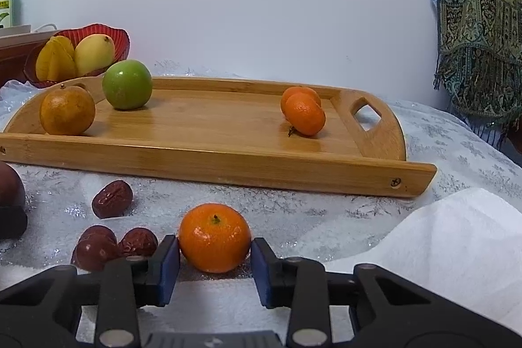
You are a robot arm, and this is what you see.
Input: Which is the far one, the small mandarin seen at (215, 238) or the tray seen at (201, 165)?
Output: tray
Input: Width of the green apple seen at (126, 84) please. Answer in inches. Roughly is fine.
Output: 2
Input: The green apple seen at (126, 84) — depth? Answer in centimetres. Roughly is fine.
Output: 35
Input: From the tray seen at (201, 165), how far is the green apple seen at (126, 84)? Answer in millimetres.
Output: 174
